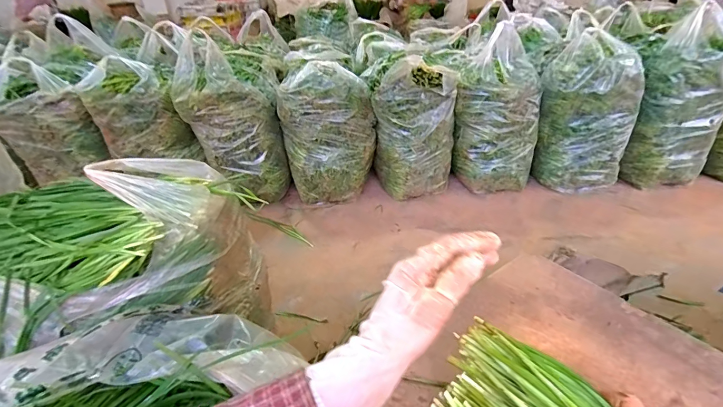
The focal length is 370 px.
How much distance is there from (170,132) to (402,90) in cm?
85.0

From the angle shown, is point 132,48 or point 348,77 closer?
point 348,77

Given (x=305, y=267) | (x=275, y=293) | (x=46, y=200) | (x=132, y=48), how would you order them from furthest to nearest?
(x=132, y=48), (x=305, y=267), (x=275, y=293), (x=46, y=200)

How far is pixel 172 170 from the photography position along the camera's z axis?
699 mm

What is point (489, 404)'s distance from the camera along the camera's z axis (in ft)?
1.227

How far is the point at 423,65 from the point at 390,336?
1.128 m

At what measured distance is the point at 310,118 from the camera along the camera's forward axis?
1.318 m

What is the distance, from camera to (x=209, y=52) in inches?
47.31

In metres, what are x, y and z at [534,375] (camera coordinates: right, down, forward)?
(0.145, 0.144, 0.311)

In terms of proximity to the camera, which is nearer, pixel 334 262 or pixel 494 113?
pixel 334 262

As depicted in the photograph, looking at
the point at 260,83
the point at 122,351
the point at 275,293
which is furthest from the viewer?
the point at 260,83

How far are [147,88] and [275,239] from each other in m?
0.679

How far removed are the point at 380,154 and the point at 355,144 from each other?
0.114 m

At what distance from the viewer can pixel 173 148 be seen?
1.408 meters

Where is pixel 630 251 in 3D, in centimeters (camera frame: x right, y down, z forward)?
(87.1, 15.6, 120.4)

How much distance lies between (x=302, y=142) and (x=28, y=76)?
0.980 meters

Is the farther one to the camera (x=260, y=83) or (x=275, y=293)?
(x=260, y=83)

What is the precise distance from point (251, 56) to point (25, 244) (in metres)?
1.257

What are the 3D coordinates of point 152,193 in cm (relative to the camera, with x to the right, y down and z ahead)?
(-32.1, -1.5, 57.0)

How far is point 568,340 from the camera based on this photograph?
1.628ft

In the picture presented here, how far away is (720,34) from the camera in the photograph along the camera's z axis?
1255 mm

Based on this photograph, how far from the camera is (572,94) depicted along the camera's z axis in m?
1.321

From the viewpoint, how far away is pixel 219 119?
1.290 m
